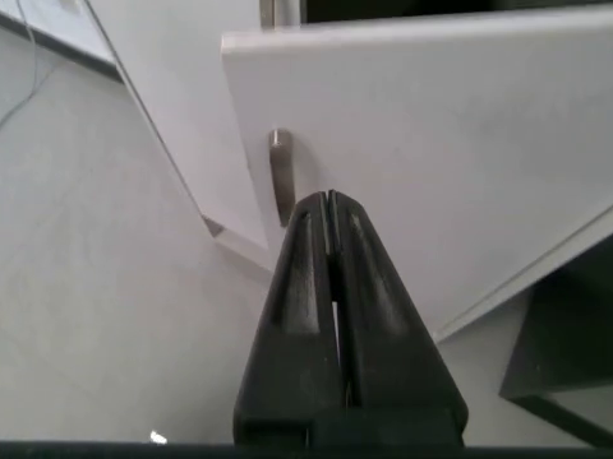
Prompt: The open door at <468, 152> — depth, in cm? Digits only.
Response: 31.5

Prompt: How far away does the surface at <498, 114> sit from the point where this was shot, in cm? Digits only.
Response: 27.5

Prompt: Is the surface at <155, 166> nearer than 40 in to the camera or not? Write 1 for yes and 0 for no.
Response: 0

